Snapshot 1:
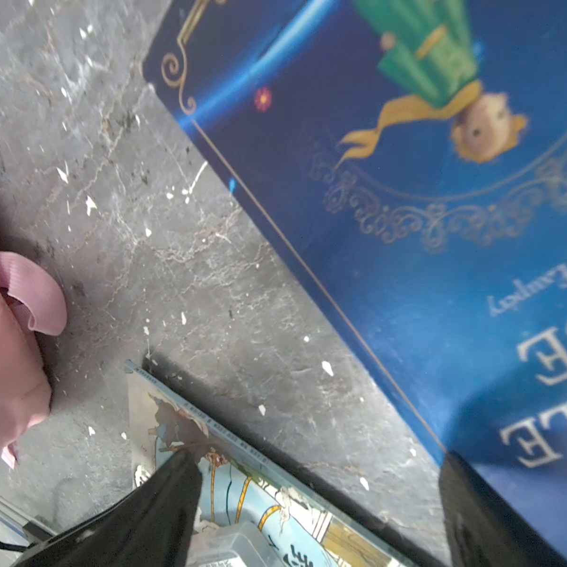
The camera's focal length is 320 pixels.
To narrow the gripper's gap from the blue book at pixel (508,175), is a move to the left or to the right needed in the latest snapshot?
right

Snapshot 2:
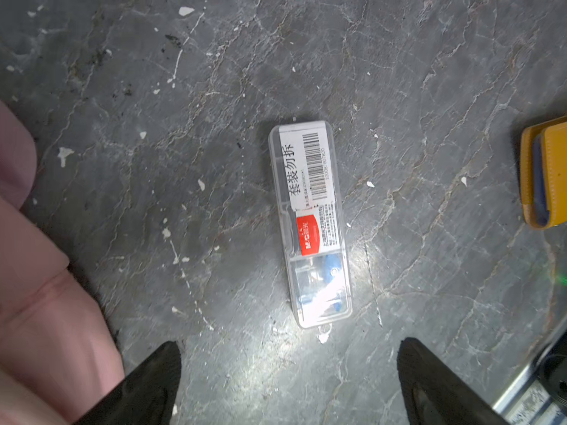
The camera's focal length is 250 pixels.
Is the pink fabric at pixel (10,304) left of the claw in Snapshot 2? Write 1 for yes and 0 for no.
1

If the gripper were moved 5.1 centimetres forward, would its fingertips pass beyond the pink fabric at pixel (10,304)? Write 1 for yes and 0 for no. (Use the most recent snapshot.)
1

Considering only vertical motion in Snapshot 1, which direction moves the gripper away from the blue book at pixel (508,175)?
down

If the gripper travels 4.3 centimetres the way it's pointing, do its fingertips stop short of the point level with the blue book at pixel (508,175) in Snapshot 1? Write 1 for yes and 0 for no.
0

